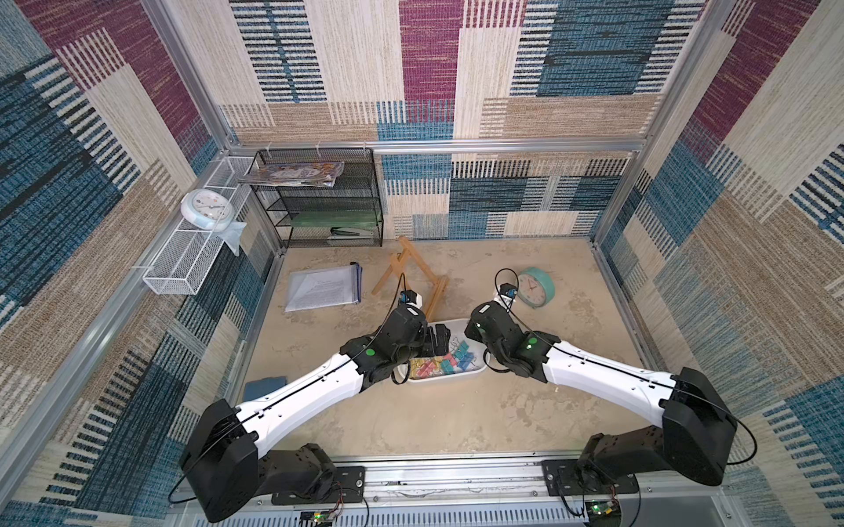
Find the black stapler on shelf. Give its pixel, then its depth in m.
(338, 231), 1.129 m
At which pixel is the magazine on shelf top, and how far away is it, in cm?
(324, 174), 88.4 cm
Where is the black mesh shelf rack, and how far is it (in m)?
(303, 215), 1.116 m
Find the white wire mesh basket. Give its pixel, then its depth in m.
(181, 266), 0.712 m
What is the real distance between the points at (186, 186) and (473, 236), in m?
0.883
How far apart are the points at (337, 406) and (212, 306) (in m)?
0.426
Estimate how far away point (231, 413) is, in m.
0.431
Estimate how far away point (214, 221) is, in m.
0.744
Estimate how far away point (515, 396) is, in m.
0.877
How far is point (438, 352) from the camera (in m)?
0.719
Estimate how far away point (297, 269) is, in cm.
115.2
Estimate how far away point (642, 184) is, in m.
1.012
